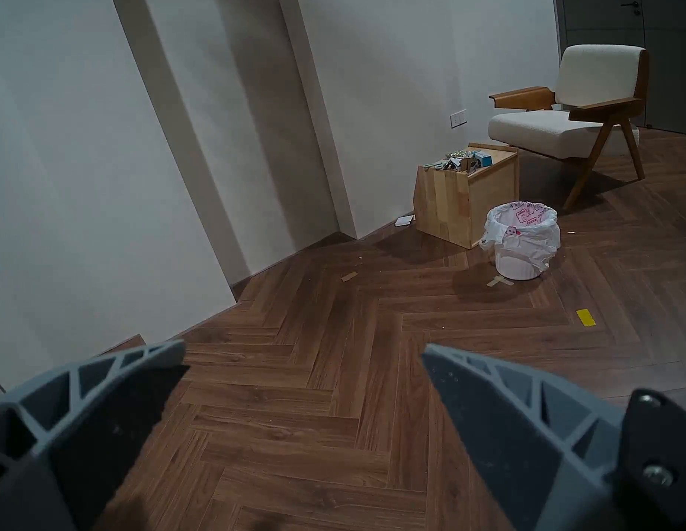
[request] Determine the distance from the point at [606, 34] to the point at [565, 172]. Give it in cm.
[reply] approx. 151.9 centimeters
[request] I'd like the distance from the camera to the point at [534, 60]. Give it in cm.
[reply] approx. 287.0 centimeters
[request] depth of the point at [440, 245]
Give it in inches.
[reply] approx. 74.7 inches
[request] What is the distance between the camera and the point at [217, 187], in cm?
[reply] approx. 178.6 centimeters
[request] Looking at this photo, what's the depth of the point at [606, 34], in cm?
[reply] approx. 260.1 centimeters
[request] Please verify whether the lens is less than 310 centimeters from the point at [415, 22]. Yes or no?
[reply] yes
